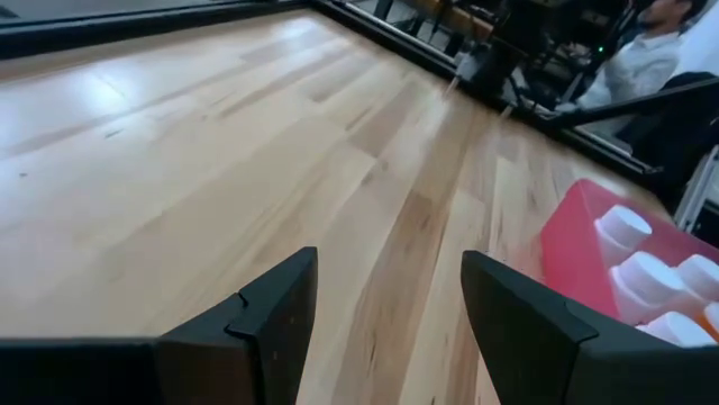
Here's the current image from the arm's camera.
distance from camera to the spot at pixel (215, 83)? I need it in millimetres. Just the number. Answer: 360
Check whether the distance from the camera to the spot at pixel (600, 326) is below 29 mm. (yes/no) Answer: No.
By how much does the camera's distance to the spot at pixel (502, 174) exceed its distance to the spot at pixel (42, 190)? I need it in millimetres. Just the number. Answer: 256
